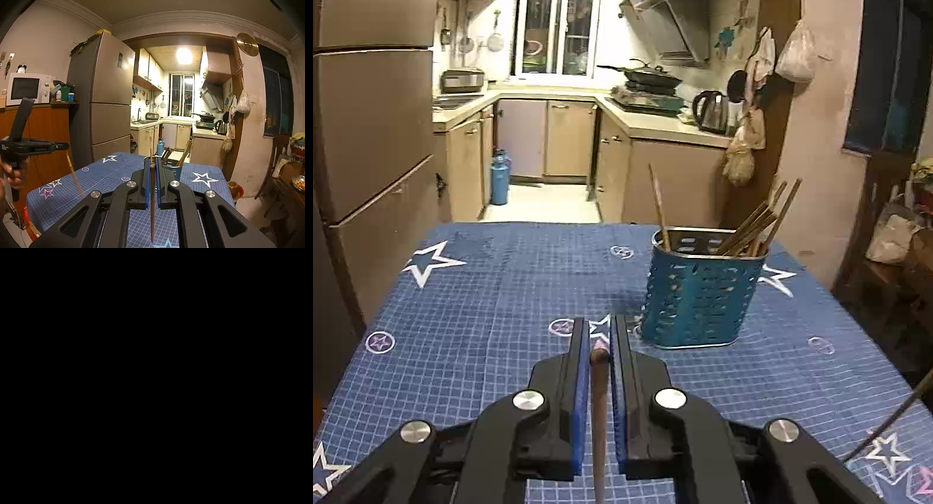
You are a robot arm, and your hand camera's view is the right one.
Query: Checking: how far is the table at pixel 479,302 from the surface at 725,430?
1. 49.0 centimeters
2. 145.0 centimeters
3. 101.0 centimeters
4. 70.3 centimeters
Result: 1. 49.0 centimeters
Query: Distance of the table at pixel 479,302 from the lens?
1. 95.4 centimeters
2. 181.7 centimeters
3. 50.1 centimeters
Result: 3. 50.1 centimeters
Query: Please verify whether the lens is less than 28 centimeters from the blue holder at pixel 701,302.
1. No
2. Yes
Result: 1. No
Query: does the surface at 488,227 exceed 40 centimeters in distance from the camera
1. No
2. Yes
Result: 2. Yes
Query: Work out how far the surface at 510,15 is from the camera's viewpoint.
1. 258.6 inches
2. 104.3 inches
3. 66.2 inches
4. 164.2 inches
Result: 2. 104.3 inches
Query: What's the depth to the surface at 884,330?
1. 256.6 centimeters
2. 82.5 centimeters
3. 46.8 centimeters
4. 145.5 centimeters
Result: 4. 145.5 centimeters
